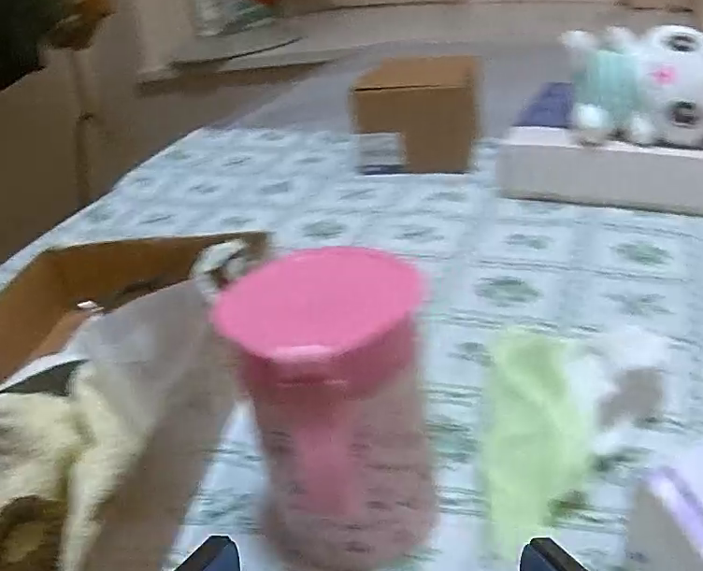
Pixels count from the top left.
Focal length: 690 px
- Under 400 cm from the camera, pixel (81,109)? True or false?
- true
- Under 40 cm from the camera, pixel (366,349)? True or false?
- true
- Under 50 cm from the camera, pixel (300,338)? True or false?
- true
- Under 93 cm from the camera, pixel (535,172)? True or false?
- true
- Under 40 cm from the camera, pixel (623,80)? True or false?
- false
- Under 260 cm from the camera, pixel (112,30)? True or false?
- true
